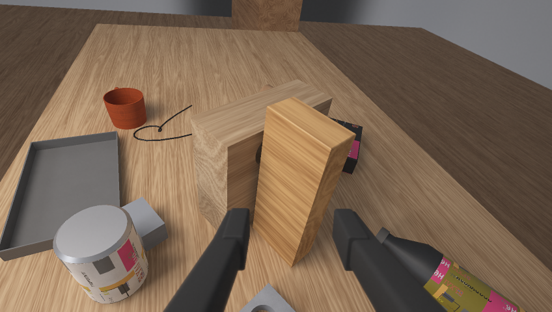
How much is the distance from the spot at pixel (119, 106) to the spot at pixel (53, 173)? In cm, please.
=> 17
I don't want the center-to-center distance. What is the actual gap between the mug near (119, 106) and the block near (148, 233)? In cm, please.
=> 24
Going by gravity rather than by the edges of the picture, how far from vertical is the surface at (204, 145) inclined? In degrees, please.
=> 0
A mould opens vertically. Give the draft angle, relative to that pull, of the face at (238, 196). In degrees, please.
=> 0
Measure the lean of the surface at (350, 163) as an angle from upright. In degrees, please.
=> 1
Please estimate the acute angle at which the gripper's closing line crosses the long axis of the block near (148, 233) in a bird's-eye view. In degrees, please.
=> 44
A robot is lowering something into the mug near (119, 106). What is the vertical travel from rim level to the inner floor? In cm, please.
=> 6
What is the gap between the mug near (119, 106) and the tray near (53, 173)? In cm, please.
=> 3
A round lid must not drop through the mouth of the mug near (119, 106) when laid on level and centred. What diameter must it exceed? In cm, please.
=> 7
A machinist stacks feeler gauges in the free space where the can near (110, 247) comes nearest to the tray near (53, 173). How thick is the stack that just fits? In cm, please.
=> 3
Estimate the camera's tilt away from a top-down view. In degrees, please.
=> 50
